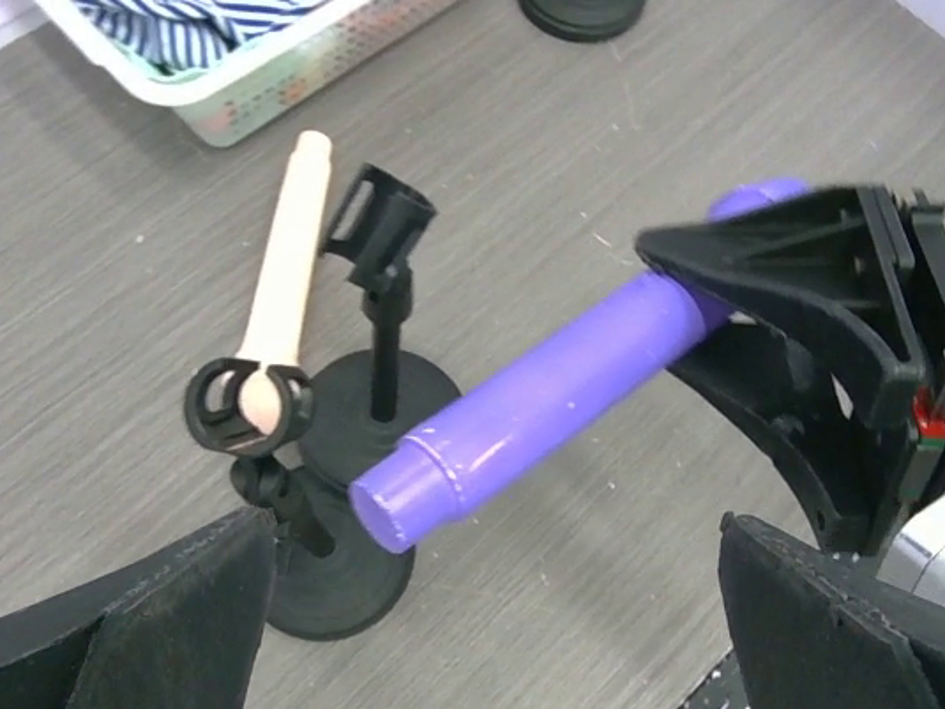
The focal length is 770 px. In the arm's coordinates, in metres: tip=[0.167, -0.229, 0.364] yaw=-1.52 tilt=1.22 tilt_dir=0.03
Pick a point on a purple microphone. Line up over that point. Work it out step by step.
Purple microphone: at (479, 442)
Spot straight below the gripper: (461, 649)
Offset right in the image ≈ 0.000 m
Offset up in the image ≈ 0.041 m
Image right, in the arm's axes = (cos(yaw), sin(yaw)) = (cos(-1.52), sin(-1.52)) = (0.051, -0.999)
Image up, in the arm's axes = (-sin(yaw), cos(yaw)) = (0.999, 0.051)
Move = offset right * image right + offset up * image up = 0.000 * (0.051, -0.999) + 0.041 * (0.999, 0.051) = (0.041, 0.002) m
Goal = tip + move = (0.167, -0.229) + (0.041, 0.002) = (0.208, -0.227) m
Length of the move = sqrt(0.041^2 + 0.002^2) = 0.041 m
Lined up before the move (within 0.02 m)? 0.041 >= 0.02, so no
